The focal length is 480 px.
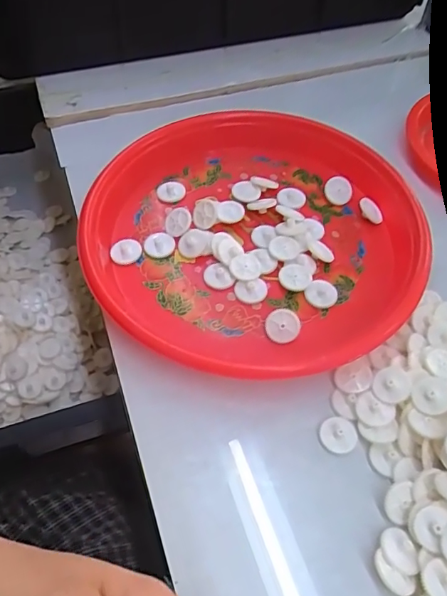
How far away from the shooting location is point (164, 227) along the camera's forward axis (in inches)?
14.02

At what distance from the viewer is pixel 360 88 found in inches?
19.63

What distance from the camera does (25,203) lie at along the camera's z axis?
645mm

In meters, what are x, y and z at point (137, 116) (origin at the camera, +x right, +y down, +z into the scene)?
(-0.079, -0.168, 0.439)

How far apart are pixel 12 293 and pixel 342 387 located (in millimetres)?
369

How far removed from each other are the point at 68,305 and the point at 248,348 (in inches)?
11.35

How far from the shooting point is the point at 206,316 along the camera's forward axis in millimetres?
315

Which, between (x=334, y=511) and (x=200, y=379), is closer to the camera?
(x=334, y=511)

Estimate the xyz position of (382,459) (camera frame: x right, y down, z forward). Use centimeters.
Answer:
(8.9, 9.0, 26.5)

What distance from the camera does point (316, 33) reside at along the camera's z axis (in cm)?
52.4

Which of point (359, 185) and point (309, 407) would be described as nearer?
point (309, 407)

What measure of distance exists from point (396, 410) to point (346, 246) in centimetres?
13.0

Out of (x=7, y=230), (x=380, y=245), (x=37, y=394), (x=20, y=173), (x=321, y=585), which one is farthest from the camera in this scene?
(x=20, y=173)

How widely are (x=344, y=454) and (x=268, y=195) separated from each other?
20.0cm

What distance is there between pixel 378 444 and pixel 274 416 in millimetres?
60

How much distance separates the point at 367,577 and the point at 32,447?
314 mm

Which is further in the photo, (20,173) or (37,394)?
(20,173)

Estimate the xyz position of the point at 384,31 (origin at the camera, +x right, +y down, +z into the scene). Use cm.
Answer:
(18.2, -30.1, 53.8)

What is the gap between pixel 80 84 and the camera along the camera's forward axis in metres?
0.475

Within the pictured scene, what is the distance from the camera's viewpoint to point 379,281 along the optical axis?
1.056ft

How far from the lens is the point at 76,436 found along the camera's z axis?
44.3 centimetres

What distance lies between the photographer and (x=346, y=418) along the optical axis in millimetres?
277

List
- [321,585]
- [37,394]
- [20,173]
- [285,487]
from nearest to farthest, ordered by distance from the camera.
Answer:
[321,585] < [285,487] < [37,394] < [20,173]
